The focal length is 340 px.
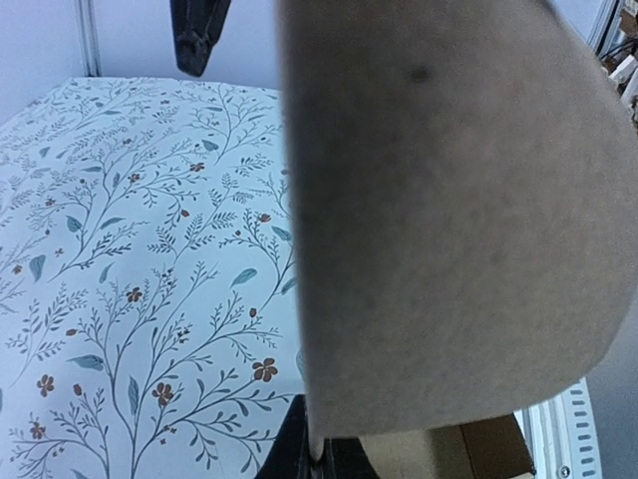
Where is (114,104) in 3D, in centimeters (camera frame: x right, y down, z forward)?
(-33.9, -21.7, 47.4)

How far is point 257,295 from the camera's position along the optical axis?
26.7 centimetres

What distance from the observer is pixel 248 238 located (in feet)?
1.016

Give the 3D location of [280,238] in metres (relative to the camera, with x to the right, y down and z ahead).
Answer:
(-0.033, 0.004, 0.315)

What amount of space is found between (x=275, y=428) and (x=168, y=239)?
190 millimetres

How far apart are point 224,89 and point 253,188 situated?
29.0 cm

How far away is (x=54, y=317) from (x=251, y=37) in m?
0.549

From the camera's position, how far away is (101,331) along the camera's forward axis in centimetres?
21.9

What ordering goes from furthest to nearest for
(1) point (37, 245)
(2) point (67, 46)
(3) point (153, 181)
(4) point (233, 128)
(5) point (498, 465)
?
(2) point (67, 46)
(4) point (233, 128)
(3) point (153, 181)
(1) point (37, 245)
(5) point (498, 465)

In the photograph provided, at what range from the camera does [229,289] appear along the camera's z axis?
26.7cm

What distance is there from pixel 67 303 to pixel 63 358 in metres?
0.051

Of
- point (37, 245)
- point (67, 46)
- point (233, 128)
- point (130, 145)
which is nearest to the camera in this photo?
point (37, 245)

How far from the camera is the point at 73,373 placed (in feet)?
0.622

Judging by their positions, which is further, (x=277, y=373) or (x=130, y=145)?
(x=130, y=145)

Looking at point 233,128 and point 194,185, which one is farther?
point 233,128

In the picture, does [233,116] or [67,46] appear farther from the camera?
[67,46]

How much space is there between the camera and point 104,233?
0.286 metres

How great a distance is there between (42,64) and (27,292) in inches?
21.41

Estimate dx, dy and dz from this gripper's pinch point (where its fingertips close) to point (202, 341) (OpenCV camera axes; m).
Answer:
(-0.083, 0.026, 0.138)

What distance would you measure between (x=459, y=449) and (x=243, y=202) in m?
0.292

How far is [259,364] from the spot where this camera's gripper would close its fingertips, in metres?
0.145

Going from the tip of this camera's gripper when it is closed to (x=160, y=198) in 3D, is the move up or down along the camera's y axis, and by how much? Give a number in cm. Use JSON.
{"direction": "up", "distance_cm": 9.0}

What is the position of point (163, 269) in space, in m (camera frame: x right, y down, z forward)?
(-0.130, 0.031, 0.270)

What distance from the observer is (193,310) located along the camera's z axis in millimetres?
248

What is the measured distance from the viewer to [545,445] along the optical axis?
0.625ft

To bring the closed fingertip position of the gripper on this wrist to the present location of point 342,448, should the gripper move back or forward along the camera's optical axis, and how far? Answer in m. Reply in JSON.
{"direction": "back", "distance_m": 0.028}

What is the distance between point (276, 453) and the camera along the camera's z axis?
0.063 m
